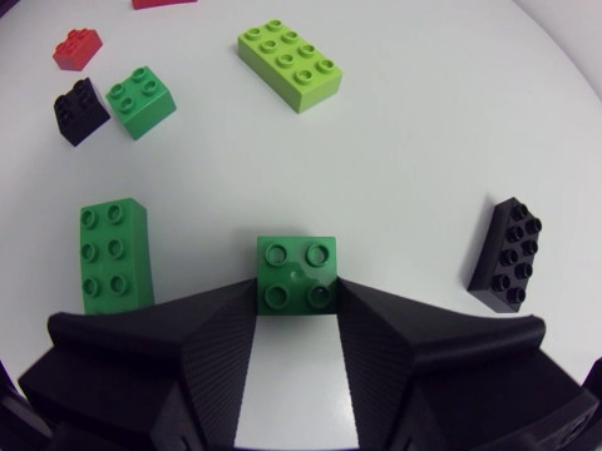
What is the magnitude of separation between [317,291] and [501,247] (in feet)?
0.35

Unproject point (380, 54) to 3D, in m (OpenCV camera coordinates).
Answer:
(0.058, -0.124, 0.176)

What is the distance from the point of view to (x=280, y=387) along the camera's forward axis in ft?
0.39

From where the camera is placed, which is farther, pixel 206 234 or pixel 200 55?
pixel 200 55

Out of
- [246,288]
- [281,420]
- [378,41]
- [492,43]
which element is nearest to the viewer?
[246,288]

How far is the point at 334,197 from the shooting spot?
5.70 inches

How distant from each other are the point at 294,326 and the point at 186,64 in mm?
172

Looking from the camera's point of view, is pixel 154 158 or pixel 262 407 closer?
pixel 262 407

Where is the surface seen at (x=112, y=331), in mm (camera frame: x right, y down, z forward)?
(-32, 19, 39)

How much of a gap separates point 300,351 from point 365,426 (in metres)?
0.06

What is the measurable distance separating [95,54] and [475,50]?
341 millimetres

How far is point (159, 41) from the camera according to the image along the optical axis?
0.525ft

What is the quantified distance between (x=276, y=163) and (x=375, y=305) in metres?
0.10

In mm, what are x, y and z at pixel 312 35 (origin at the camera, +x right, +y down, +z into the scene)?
(9, -137, 173)

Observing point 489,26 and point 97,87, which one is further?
point 489,26

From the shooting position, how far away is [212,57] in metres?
0.16

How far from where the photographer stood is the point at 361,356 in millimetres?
73

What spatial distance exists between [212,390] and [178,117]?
144mm

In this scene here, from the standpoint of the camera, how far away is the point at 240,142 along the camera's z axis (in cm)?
14.6

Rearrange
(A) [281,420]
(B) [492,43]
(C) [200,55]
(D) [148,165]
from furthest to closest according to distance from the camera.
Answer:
(B) [492,43], (C) [200,55], (D) [148,165], (A) [281,420]

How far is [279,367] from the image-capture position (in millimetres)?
122

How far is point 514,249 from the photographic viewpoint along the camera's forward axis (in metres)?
0.13

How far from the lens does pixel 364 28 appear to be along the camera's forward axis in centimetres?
18.3
